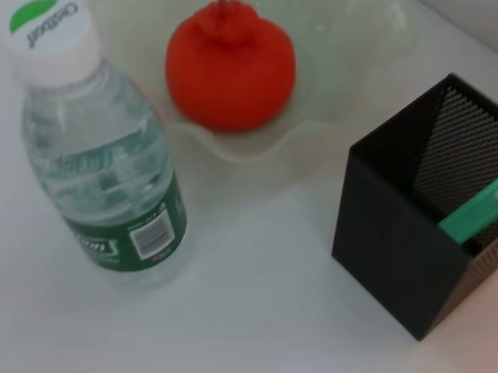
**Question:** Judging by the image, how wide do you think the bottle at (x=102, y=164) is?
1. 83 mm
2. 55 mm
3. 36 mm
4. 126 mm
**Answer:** 2

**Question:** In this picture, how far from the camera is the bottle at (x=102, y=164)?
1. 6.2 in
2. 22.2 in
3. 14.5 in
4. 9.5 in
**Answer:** 4

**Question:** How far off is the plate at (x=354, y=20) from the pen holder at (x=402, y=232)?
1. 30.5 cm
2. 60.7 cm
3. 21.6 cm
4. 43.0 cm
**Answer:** 3

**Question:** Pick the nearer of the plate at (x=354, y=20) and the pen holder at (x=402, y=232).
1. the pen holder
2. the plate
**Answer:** 1

